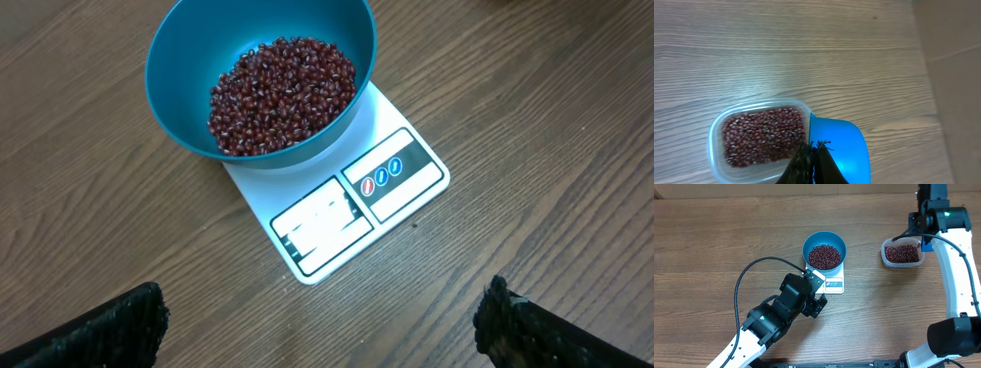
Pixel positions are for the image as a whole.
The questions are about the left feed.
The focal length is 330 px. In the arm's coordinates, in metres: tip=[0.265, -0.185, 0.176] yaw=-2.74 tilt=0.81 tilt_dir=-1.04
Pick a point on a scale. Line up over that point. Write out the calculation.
Scale: pixel (394, 175)
Spot straight below the gripper: (357, 305)
Offset right in the picture ≈ 0.034 m
Offset up in the picture ≈ 0.102 m
Picture right, in the arm's axes = (cos(yaw), sin(yaw)) = (cos(-2.74), sin(-2.74)) = (-0.920, -0.391)
Picture up, in the arm's axes = (-sin(yaw), cos(yaw)) = (0.391, -0.920)
Move = offset right * picture right + offset up * picture up = 0.034 * (-0.920, -0.391) + 0.102 * (0.391, -0.920) = (0.009, -0.107) m
New position = tip + move = (0.265, -0.185) + (0.009, -0.107) = (0.274, -0.292) m
Distance to move = sqrt(0.009^2 + (-0.107)^2) = 0.107 m
Lined up to begin with (within 0.02 m)? 0.107 >= 0.02, so no
